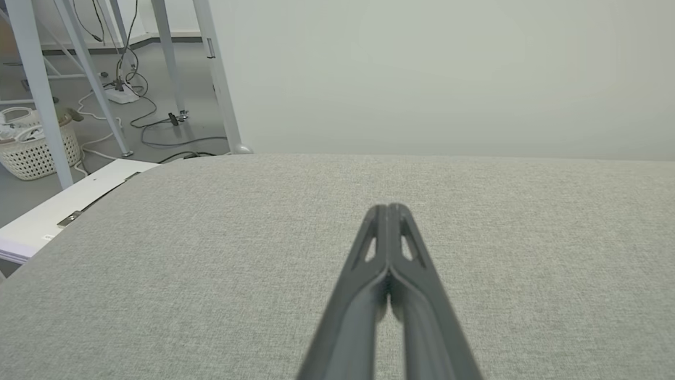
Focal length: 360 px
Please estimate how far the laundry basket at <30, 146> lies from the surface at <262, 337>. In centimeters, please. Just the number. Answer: 136
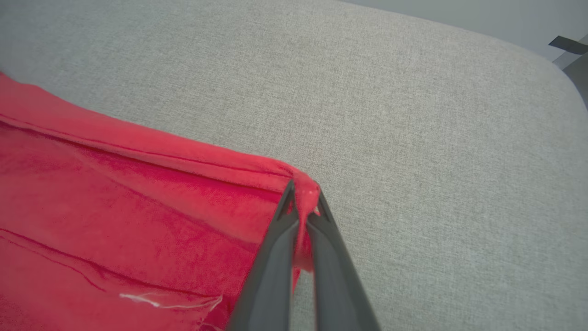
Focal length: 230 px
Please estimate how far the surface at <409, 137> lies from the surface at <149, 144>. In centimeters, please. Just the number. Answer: 21
